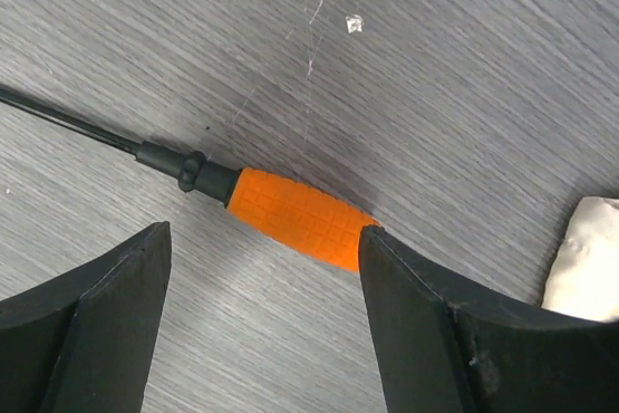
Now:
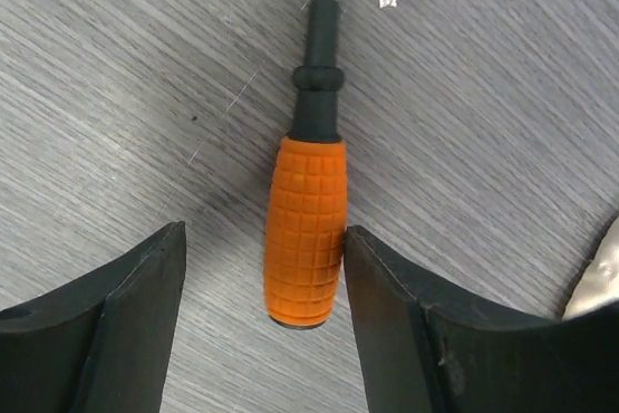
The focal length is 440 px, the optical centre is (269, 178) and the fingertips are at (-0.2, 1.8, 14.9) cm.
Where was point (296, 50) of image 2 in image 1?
[284, 70]
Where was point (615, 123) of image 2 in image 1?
[564, 115]
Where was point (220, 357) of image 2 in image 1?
[238, 336]
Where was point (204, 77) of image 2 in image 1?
[214, 95]
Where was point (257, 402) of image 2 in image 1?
[271, 379]
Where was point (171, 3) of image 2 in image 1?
[187, 41]
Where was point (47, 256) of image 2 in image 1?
[94, 246]
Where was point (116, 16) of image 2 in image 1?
[146, 52]
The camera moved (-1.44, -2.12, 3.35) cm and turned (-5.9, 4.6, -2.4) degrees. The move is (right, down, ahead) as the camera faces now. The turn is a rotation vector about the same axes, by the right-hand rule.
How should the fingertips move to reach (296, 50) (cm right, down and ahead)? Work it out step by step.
Match in image 1: (284, 70)
Lens distortion: small
Corrected for the turn = (284, 70) rotated by (5.9, -4.6, 2.4) degrees = (254, 21)
Parallax in x = 254 - 296 = -42 px
Pixels from centre = 254 - 269 = -15 px
Depth = (focal length * move right - pixels from centre * move ahead) / parallax = (440 * (-1.44) - (-15) * 3.35) / (-42) = (-633.6 - (-50.25)) / (-42) = -583.35 / (-42) = 13.9 cm
Right of the camera = (x - centre x) * depth / focal length = (296 - 269) * 13.9 / 440 = 0.9 cm
Down from the camera = (y - centre y) * depth / focal length = (50 - 178) * 13.9 / 440 = -4.0 cm
From the fingertips = (right, down, depth) - fingertips = (0.9, -4.0, 13.9) - (-0.2, 1.8, 14.9) = (1.1, -5.8, -1.0) cm
Would closing now pinch that exact spot? no
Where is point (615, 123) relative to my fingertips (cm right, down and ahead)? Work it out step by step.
Match in image 1: (564, 115)
Lens distortion: small
Corrected for the turn = (564, 115) rotated by (5.9, -4.6, 2.4) degrees = (523, 84)
Parallax in x = 523 - 615 = -92 px
Pixels from centre = 523 - 269 = 254 px
Depth = (focal length * move right - pixels from centre * move ahead) / parallax = (440 * (-1.44) - 254 * 3.35) / (-92) = (-633.6 - 850.9) / (-92) = -1484.5 / (-92) = 16.1 cm
Right of the camera = (x - centre x) * depth / focal length = (615 - 269) * 16.1 / 440 = 12.7 cm
Down from the camera = (y - centre y) * depth / focal length = (123 - 178) * 16.1 / 440 = -2.0 cm
From the fingertips = (right, down, depth) - fingertips = (12.7, -2.0, 16.1) - (-0.2, 1.8, 14.9) = (12.9, -3.8, 1.2) cm
Would closing now pinch that exact spot? no
